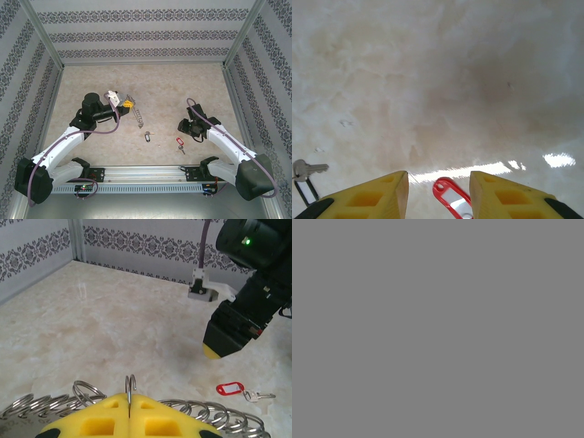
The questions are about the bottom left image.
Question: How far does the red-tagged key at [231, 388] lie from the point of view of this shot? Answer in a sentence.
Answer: The depth of the red-tagged key at [231, 388] is 0.410 metres.

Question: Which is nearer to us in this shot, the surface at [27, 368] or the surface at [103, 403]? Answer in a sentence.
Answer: The surface at [27, 368] and the surface at [103, 403] differ in depth, and the closer of them is the surface at [103, 403].

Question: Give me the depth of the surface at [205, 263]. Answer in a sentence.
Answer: Measured from the camera, the surface at [205, 263] is 0.725 metres away.

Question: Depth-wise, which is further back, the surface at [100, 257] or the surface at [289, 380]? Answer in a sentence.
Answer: Of the surface at [100, 257] and the surface at [289, 380], the one farther from the camera is the surface at [100, 257].

